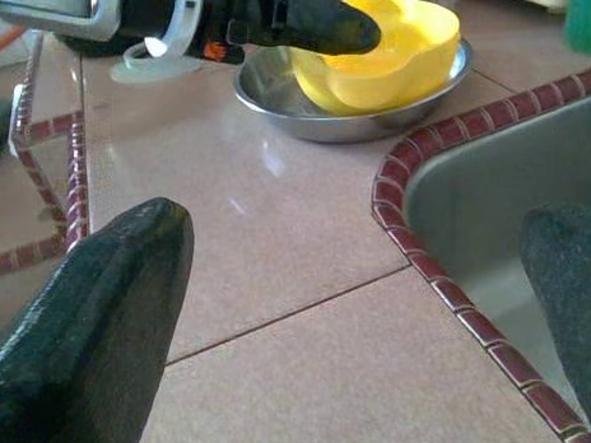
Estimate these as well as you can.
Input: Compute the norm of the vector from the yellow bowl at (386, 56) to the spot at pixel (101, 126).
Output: 233 millimeters
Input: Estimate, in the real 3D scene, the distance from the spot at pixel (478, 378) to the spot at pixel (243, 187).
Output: 170 millimeters
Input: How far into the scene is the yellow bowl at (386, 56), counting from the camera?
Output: 303 millimeters
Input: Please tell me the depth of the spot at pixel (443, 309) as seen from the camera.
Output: 212 millimeters
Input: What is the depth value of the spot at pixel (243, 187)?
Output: 303 millimeters
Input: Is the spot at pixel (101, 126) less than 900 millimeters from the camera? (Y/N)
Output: Y
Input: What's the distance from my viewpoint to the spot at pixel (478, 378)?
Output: 186 millimeters
